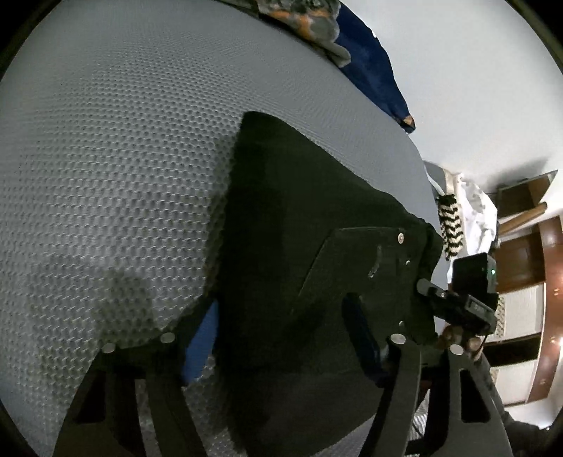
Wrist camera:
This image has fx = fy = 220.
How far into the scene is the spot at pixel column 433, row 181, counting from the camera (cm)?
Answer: About 79.8 cm.
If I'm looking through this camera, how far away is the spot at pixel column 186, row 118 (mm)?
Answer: About 108 mm.
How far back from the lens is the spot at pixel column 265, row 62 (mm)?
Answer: About 179 mm.
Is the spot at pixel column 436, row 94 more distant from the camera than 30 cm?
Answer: Yes.
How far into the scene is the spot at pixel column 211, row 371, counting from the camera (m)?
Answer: About 0.086 m.
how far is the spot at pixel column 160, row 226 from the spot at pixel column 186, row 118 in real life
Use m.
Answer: About 0.070 m.
